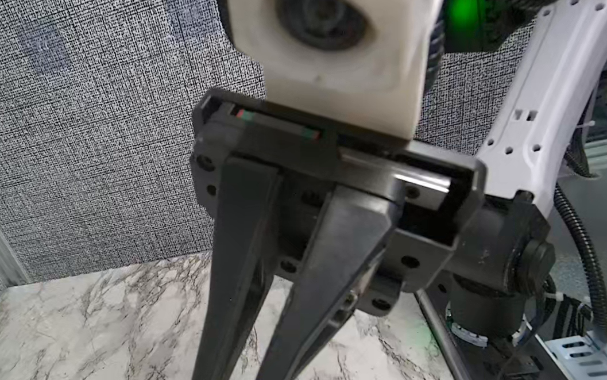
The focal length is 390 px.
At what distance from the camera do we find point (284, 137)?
0.13 meters

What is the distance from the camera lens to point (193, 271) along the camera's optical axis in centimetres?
60.2

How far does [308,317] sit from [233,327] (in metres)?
0.02

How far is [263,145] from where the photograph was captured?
13.1 cm

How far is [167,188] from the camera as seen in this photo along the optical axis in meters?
0.67

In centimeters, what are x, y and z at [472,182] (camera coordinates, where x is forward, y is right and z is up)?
(13.7, 5.1, 0.1)

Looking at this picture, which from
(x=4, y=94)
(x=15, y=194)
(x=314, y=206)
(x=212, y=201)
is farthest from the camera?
(x=15, y=194)

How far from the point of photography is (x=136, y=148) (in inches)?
24.93

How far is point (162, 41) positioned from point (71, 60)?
0.15 metres

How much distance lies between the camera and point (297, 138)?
13.5 centimetres

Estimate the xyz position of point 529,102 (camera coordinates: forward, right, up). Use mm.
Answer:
(372, 178, 63)

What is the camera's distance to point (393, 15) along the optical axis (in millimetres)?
72

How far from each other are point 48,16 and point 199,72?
0.23 m

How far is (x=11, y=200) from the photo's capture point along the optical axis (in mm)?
641

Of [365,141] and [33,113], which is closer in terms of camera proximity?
[365,141]

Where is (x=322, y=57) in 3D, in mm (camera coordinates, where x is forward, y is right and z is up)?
(85, 3, 25)

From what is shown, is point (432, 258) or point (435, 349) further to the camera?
point (435, 349)

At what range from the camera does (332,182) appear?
12.6cm

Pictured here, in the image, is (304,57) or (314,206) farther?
(314,206)

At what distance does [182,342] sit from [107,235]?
1.098ft

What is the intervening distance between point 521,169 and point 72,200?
2.208 ft

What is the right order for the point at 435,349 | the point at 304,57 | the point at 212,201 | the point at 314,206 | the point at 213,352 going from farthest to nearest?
the point at 435,349 → the point at 212,201 → the point at 314,206 → the point at 213,352 → the point at 304,57

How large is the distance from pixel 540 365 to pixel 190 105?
1.753 feet
